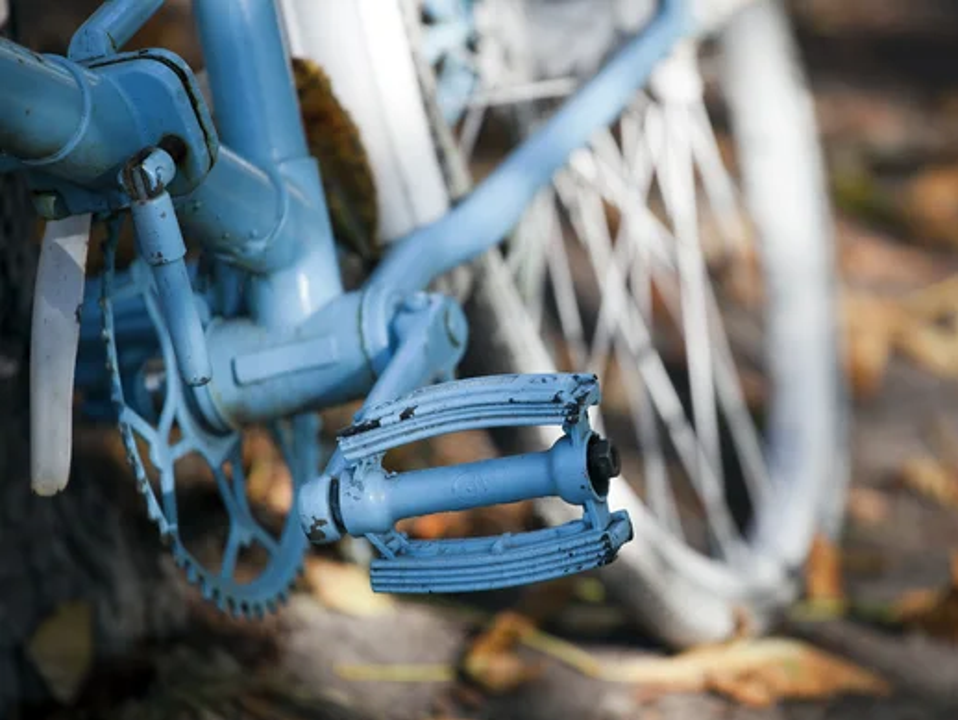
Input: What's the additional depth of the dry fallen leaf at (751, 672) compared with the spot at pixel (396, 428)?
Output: 37.7 centimeters
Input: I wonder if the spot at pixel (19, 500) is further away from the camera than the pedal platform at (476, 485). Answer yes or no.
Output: Yes
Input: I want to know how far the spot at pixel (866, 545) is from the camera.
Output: 129.4 centimeters
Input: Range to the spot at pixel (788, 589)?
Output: 119.1 centimeters
